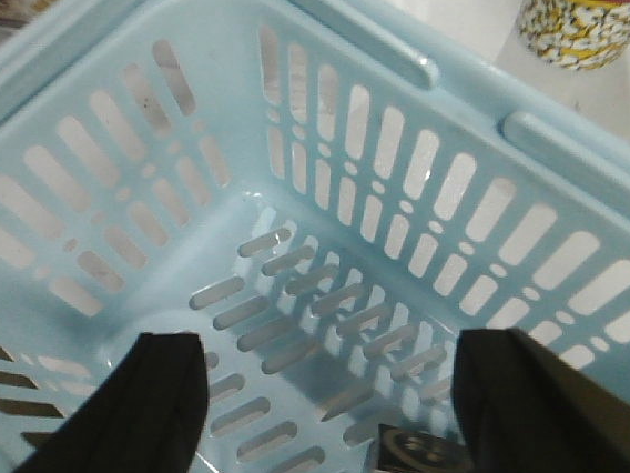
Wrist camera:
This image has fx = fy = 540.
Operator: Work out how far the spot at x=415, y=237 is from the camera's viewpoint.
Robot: About 12.1 in.
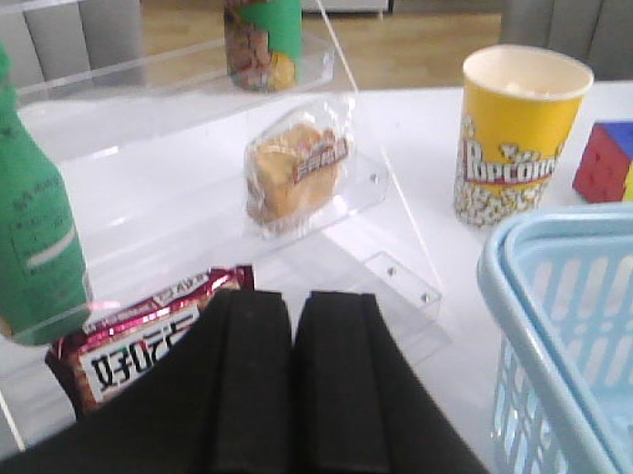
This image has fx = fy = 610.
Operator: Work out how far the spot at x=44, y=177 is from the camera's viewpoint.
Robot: About 13.8 in.
